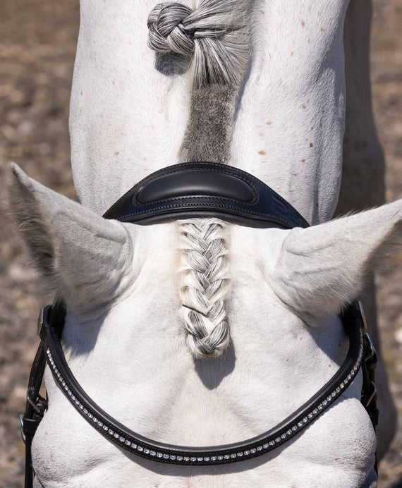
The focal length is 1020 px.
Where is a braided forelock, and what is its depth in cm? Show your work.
Pixel: (204, 285)
Edges: (202, 220), (206, 355)
Size in the image = √((206 − 202)² + (355 − 220)²) = 135 px
Real size ≈ 9.9 cm
Distance from the camera = focal length × real size ÷ size in the image = 1020 × 9.9 ÷ 135 = 74.8 cm
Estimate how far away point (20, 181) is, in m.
0.685
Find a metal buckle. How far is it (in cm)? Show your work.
Pixel: (362, 314)
Edges: (359, 300), (366, 329)
Size in the image = √((366 − 359)² + (329 − 300)²) = 30 px
Real size ≈ 2.6 cm
Distance from the camera = focal length × real size ÷ size in the image = 1020 × 2.6 ÷ 30 = 88.4 cm
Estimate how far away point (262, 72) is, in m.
0.844
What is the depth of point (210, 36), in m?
0.796
